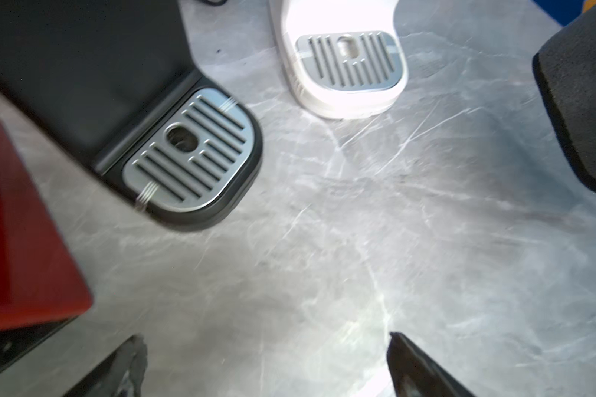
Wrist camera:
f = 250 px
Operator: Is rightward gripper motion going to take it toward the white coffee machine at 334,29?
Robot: yes
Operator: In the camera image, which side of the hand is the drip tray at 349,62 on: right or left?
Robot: right
